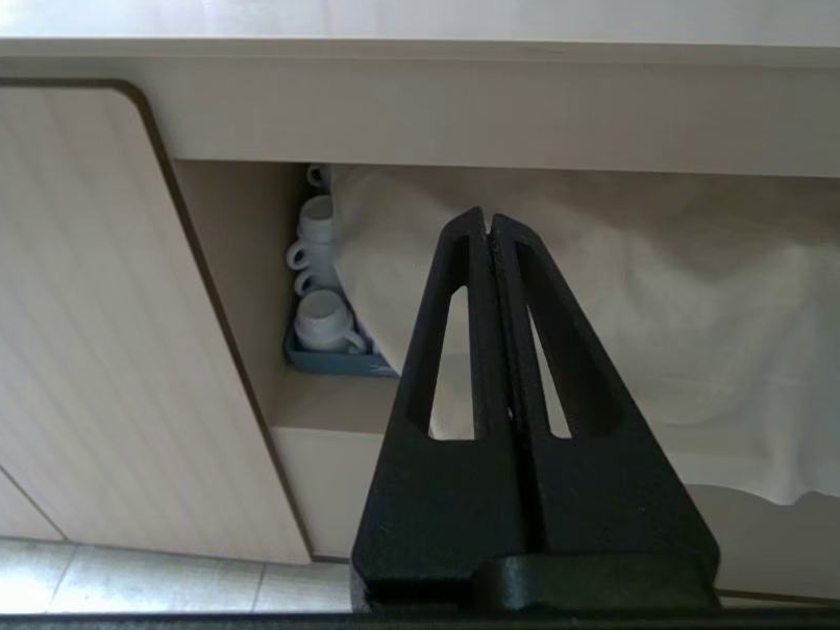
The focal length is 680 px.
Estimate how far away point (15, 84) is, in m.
0.500
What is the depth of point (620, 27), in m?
0.454
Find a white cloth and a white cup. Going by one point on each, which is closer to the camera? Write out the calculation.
White cloth: pixel (773, 290), depth: about 70.0 cm
White cup: pixel (324, 319), depth: about 82.8 cm
Depths: 70.0 < 82.8
Answer: white cloth
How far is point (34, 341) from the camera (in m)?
0.714
